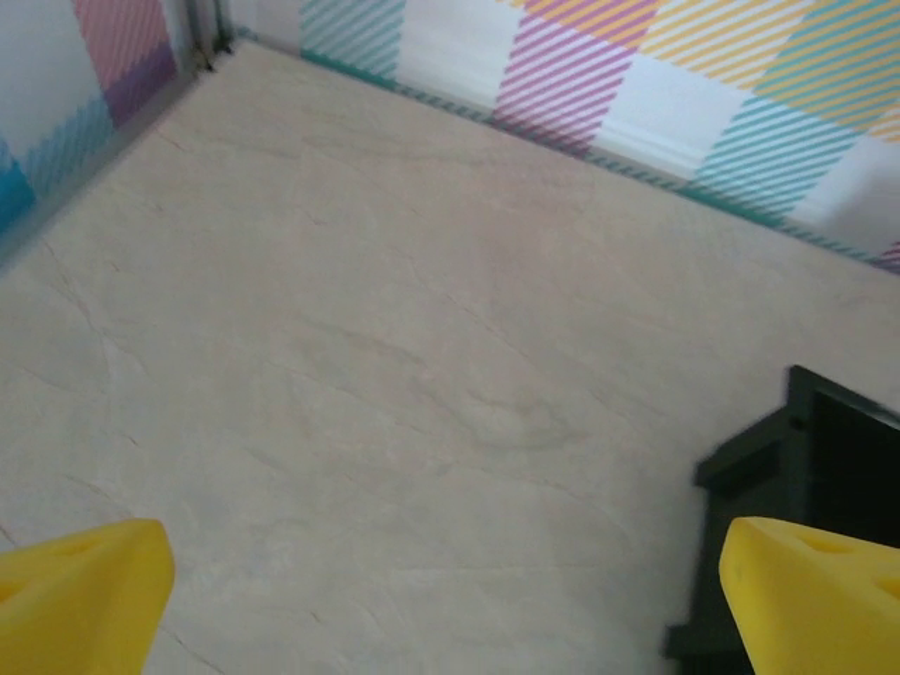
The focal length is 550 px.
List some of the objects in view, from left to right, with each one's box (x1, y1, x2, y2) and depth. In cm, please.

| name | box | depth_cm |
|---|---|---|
| colorful checkered fabric | [0, 0, 184, 233] | 37.3 |
| colorful checkered fabric | [232, 0, 900, 263] | 40.0 |
| black plastic box | [664, 366, 900, 675] | 29.6 |

